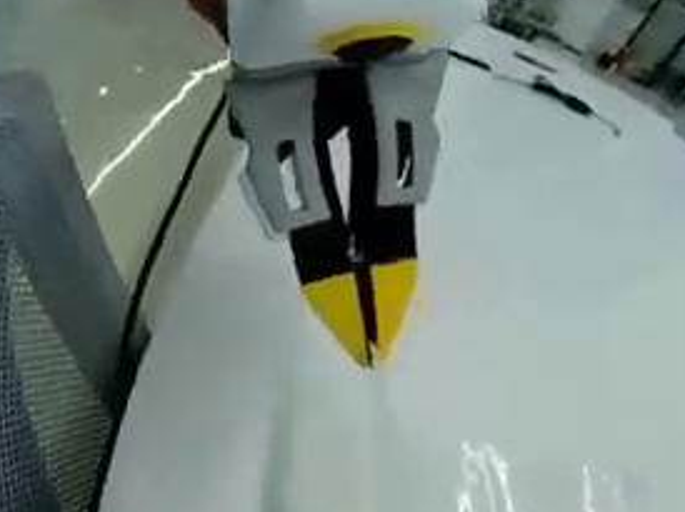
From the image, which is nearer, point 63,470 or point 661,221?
point 63,470

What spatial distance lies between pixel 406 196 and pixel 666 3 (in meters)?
5.74

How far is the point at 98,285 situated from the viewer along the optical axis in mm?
264

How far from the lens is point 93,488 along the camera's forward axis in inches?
8.70

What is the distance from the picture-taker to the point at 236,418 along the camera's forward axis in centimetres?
25.9

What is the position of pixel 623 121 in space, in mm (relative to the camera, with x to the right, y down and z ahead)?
(663, -382, 1175)

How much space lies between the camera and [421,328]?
348 millimetres

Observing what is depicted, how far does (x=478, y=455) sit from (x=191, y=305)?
193 mm

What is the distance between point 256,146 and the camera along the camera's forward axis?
198 mm

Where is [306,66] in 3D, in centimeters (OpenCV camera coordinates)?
(-1.7, -7.1, 18.8)

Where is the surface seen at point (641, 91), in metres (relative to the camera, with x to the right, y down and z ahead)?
(2.817, -1.893, 4.638)

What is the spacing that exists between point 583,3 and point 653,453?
5222 mm

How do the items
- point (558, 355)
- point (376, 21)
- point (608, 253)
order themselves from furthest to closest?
point (608, 253), point (558, 355), point (376, 21)

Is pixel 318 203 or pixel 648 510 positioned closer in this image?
pixel 318 203

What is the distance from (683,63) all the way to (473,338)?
18.022 ft

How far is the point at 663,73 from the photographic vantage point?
14.839 feet

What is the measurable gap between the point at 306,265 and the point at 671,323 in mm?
441

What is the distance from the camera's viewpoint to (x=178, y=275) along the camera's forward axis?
0.33m

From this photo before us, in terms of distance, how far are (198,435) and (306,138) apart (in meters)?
0.15

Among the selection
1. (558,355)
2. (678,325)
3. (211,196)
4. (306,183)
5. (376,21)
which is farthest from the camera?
(678,325)

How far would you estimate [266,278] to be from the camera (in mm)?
345

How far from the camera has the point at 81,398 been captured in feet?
0.79

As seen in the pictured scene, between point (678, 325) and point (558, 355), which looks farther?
point (678, 325)
